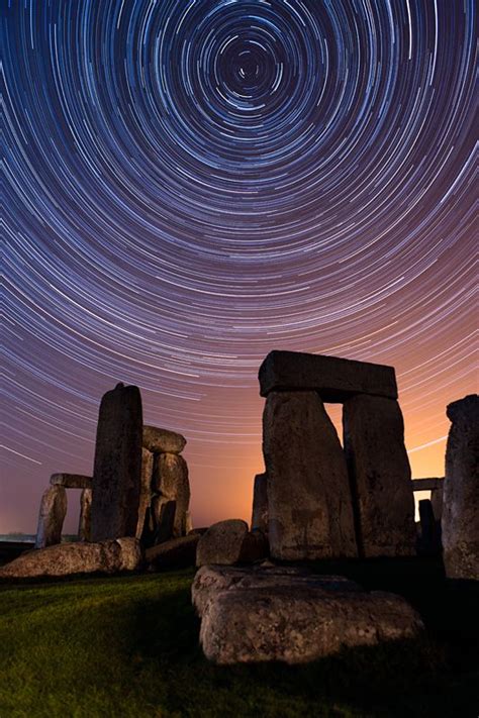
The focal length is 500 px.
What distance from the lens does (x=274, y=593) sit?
3086mm

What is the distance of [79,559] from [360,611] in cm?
512

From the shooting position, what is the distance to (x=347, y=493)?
7750 mm

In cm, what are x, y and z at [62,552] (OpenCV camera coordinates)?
(-248, 272, 697)

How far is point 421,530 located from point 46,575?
545 inches

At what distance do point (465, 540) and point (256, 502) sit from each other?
875 centimetres

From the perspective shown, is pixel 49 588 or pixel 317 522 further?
pixel 317 522

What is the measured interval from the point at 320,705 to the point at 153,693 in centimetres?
84

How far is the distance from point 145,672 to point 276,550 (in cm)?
466

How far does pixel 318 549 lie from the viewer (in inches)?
285

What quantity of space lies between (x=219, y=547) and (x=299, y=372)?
294 centimetres

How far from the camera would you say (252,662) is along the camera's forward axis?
8.98 ft

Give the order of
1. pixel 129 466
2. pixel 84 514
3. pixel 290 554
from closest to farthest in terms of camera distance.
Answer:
1. pixel 290 554
2. pixel 129 466
3. pixel 84 514

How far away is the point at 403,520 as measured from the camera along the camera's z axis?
796cm

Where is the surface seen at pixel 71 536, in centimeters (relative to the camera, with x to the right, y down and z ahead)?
(-986, 1042, 2917)

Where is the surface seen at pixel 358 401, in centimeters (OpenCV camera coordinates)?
(200, 72, 841)

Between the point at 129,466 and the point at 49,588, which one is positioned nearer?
the point at 49,588

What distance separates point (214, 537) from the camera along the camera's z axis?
7.49 m

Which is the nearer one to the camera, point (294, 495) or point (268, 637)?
point (268, 637)

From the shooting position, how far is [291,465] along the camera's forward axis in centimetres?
754

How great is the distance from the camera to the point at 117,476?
9.45 m

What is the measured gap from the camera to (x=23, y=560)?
6781mm

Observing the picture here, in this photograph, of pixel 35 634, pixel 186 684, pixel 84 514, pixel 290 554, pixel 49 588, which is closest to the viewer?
pixel 186 684
